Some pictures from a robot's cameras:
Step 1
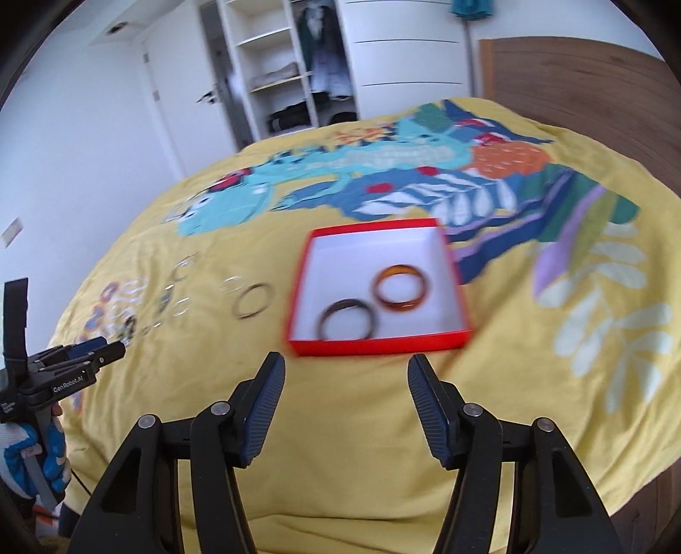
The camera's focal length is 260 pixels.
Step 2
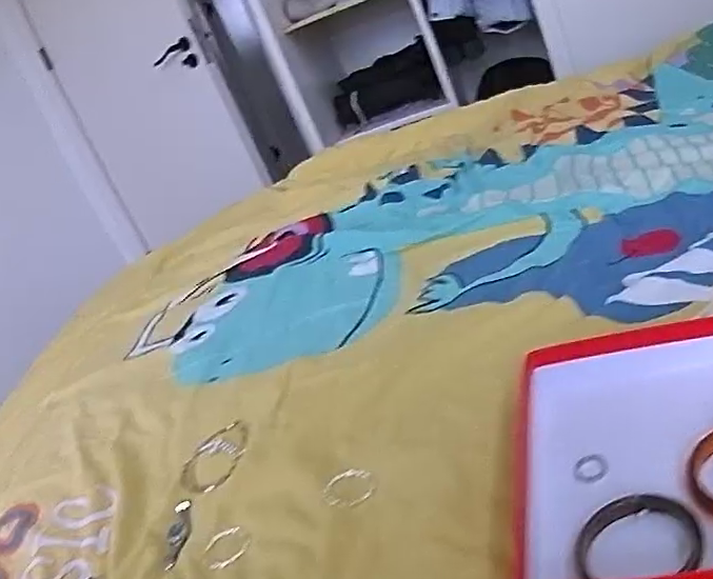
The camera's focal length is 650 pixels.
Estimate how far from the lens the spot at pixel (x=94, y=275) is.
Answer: 247.7 centimetres
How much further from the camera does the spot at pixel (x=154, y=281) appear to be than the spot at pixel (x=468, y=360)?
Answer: 72.0 centimetres
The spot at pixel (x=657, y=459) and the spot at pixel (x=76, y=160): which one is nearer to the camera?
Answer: the spot at pixel (x=657, y=459)
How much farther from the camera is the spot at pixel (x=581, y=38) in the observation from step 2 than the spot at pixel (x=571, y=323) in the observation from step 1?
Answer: 127.9 centimetres
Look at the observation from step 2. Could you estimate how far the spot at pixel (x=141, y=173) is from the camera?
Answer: 240.6 centimetres
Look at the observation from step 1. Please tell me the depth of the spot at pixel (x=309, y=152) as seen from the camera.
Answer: 84.0 centimetres
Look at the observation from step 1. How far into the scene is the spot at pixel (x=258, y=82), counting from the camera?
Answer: 123.5 centimetres
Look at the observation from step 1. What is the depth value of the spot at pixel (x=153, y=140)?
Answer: 162.1 centimetres
